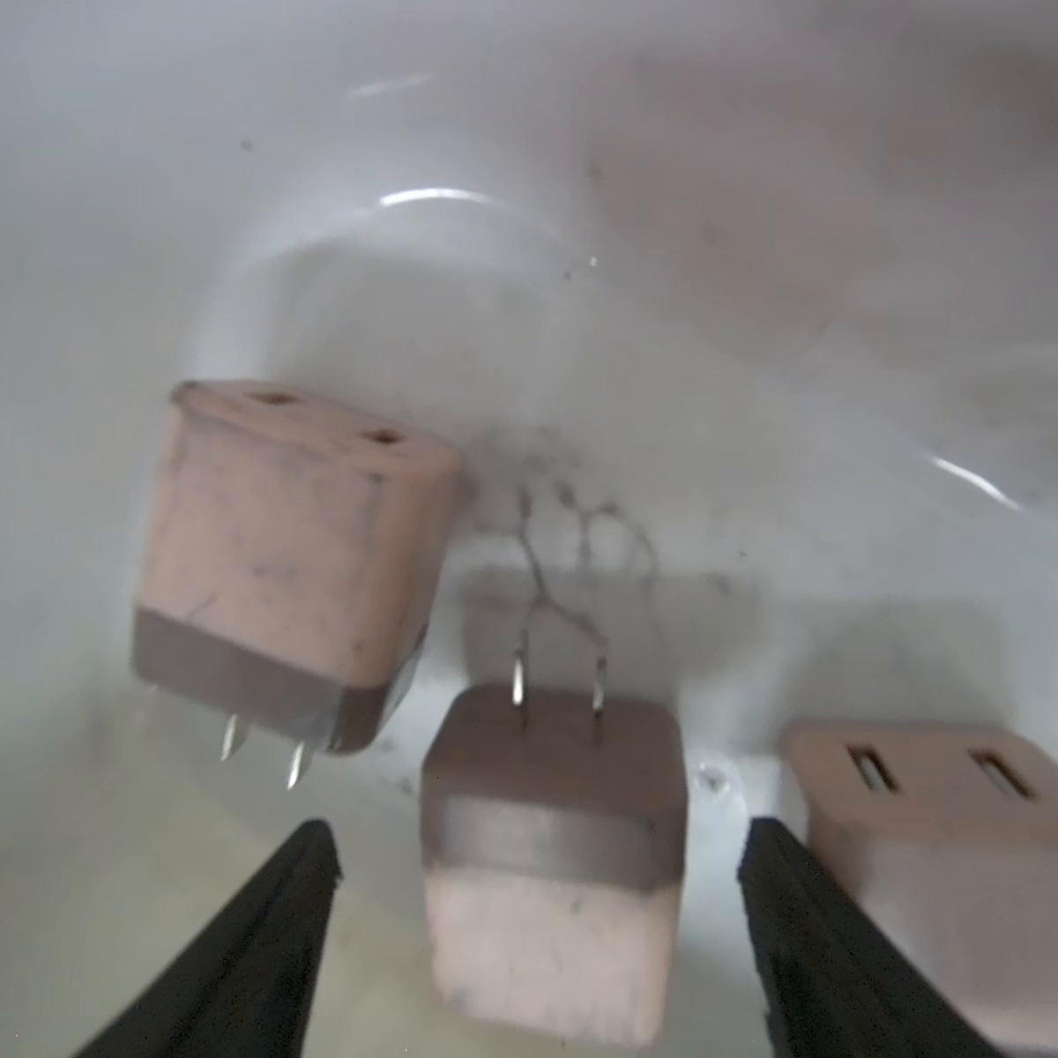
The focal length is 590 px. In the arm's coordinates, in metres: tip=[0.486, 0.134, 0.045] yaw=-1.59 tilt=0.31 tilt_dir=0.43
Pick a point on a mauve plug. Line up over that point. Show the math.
Mauve plug: at (547, 870)
Spot straight below the gripper: (544, 865)
Gap right in the image ≈ 0.001 m
Gap up in the image ≈ 0.005 m
Image right, in the arm's axes = (cos(yaw), sin(yaw)) = (cos(-1.59), sin(-1.59)) = (-0.019, -1.000)
Image up, in the arm's axes = (-sin(yaw), cos(yaw)) = (1.000, -0.019)
Move = gap right × image right + gap up × image up = 0.001 × (-0.019, -1.000) + 0.005 × (1.000, -0.019) = (0.005, -0.001) m
Target = tip + move = (0.486, 0.134) + (0.005, -0.001) = (0.491, 0.133) m
Length of the move = √(0.005² + (-0.001)²) = 0.005 m
Lined up already (within 0.02 m)? 0.005 < 0.02, so yes
